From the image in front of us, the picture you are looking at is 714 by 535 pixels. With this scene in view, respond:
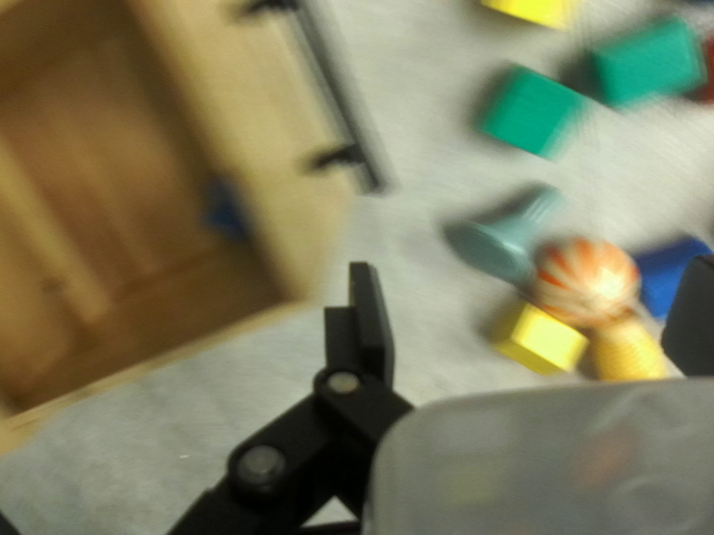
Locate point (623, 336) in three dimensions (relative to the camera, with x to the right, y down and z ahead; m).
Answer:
(0.168, 0.044, 0.344)

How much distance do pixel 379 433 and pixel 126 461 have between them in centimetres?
48.5

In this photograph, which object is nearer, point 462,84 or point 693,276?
point 693,276

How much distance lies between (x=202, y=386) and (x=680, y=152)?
0.372m

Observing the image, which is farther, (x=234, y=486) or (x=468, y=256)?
(x=468, y=256)

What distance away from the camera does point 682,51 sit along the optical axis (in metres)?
0.261

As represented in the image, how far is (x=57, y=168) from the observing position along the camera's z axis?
0.333 m

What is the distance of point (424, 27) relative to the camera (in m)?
0.298

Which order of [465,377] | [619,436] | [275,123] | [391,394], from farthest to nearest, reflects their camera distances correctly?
[465,377], [275,123], [391,394], [619,436]

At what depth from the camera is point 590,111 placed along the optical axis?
31.0cm

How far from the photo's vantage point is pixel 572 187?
33.1cm

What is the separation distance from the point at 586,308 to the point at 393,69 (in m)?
0.181

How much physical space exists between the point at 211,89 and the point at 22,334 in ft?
0.611

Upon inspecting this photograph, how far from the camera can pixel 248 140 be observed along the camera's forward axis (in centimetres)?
20.1

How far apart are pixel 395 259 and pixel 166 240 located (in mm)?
155

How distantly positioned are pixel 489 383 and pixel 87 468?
1.249 feet

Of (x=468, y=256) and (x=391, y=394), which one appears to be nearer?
(x=391, y=394)

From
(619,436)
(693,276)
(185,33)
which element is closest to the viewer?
(619,436)

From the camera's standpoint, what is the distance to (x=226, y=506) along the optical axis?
0.093 metres

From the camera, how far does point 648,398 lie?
82 millimetres

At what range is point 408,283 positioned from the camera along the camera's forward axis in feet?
1.219

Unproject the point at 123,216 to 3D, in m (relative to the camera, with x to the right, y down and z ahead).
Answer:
(-0.155, -0.034, 0.348)

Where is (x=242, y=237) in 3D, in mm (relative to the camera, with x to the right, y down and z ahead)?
(-73, -19, 337)
